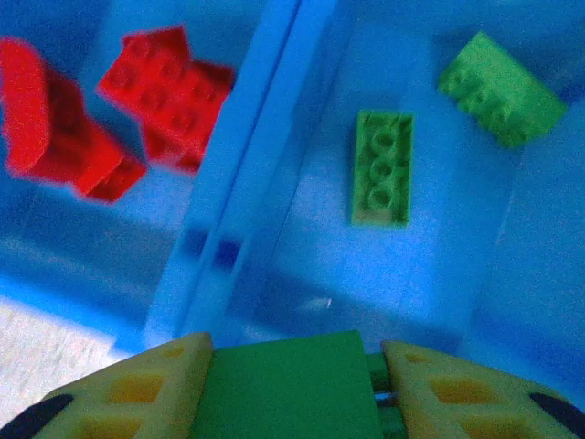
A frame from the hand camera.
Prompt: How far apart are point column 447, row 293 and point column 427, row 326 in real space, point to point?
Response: Around 2.3 cm.

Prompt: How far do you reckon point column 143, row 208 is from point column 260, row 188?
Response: Around 13.8 cm.

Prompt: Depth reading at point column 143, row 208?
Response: Around 22.1 cm.

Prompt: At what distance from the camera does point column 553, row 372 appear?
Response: Around 14.8 cm.

